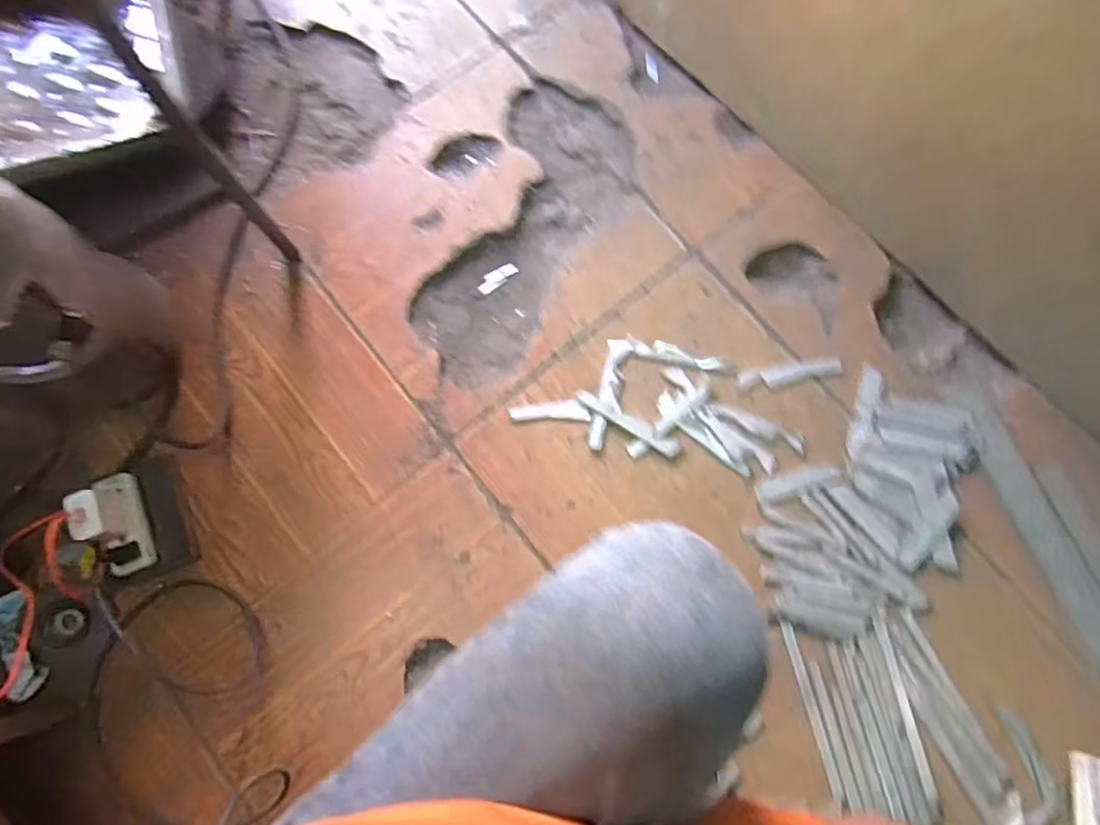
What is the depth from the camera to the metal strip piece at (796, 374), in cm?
78.6
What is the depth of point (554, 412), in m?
0.78
